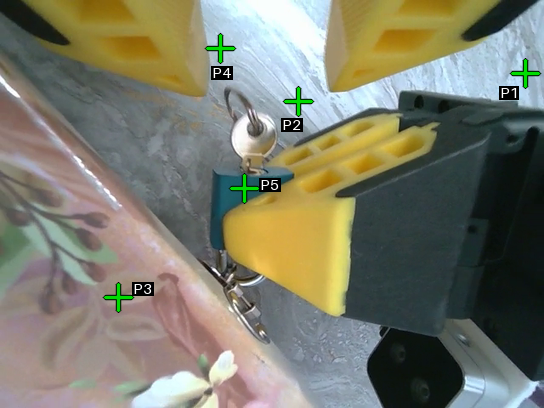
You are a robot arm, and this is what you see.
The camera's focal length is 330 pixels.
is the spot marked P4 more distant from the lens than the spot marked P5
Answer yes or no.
yes
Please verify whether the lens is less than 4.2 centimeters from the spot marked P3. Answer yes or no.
no
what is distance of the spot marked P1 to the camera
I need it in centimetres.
27.1 centimeters
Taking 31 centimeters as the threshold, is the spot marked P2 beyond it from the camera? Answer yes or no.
no
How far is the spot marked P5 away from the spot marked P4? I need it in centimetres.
7.9 centimeters
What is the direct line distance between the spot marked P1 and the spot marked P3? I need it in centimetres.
33.8 centimeters
